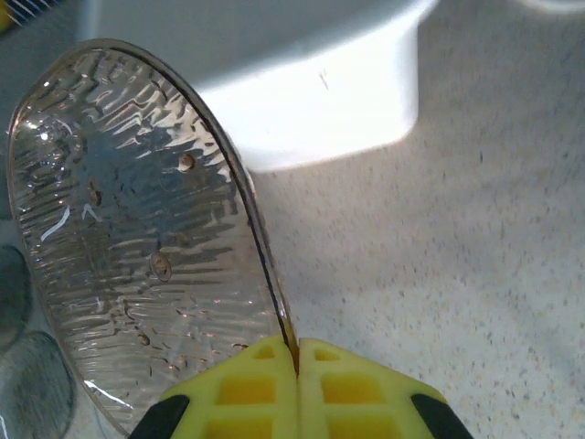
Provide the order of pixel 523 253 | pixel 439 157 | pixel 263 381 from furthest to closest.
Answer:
pixel 439 157, pixel 523 253, pixel 263 381

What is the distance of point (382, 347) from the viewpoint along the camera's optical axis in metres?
0.298

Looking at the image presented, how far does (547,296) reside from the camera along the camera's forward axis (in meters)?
0.262

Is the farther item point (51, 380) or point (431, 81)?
point (51, 380)

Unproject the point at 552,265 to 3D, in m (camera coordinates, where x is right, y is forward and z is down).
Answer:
(0.194, 0.265, 0.032)

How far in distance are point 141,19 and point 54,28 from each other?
39.8 cm

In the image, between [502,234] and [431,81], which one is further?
[431,81]

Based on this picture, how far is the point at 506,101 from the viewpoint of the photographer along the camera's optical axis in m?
0.299

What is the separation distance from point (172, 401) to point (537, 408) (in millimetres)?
290

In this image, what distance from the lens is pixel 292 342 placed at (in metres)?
0.087

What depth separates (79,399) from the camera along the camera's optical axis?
1.335ft

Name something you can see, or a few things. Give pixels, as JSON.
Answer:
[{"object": "ribbed translucent plate", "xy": [129, 230]}]

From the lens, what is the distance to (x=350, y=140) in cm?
30.2

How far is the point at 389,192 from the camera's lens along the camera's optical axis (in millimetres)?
321

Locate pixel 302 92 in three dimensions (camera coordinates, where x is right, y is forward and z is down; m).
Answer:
(0.005, 0.210, -0.077)

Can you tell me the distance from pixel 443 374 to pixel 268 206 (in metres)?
0.215

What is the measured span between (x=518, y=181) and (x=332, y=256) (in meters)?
0.165

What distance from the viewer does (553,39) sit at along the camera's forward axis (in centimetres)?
29.4
